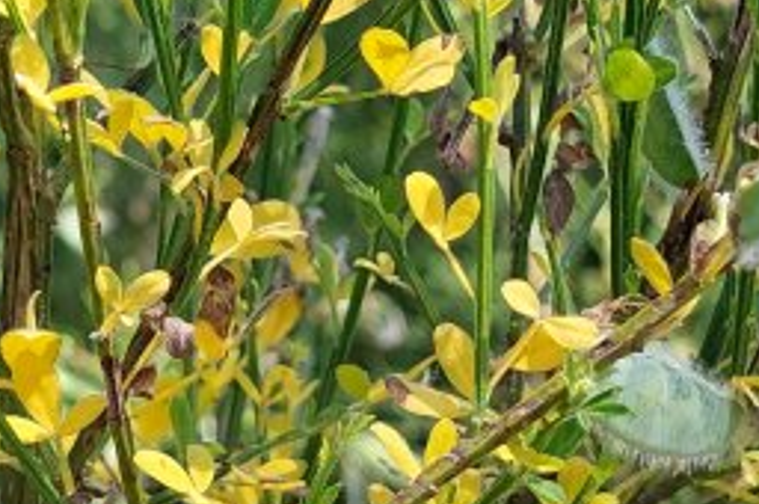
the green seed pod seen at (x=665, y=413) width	13 millimeters.
